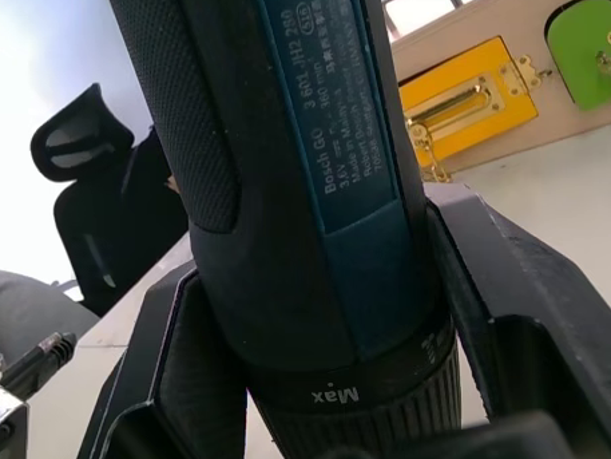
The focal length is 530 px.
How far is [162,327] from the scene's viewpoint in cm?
7.0

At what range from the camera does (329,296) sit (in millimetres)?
67

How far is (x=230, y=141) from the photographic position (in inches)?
2.36

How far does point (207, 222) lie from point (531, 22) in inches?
14.83

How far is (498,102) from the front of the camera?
40.5cm

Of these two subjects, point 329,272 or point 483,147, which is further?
point 483,147

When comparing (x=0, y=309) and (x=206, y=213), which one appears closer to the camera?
(x=206, y=213)

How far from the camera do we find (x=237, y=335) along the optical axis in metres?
0.075

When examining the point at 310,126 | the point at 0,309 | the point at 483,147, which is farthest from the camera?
the point at 0,309

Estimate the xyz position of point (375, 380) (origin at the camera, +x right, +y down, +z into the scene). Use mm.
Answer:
(10, 21, 74)

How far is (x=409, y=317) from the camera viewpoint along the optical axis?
2.87 inches

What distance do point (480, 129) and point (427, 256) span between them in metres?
0.374

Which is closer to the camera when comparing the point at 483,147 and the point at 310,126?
the point at 310,126

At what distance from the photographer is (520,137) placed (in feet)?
1.357

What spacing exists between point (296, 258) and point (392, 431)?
0.032 m

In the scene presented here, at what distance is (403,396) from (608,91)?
373 millimetres

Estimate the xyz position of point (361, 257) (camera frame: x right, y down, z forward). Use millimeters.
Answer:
(7, 3, 67)

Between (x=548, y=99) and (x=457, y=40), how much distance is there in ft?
0.264

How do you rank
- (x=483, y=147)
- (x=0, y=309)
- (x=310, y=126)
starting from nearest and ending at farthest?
1. (x=310, y=126)
2. (x=483, y=147)
3. (x=0, y=309)

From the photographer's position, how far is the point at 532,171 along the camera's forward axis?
0.394 metres

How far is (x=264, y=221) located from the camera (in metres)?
0.064

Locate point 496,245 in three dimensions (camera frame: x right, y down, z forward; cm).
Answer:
(2.4, 0.2, 6.6)
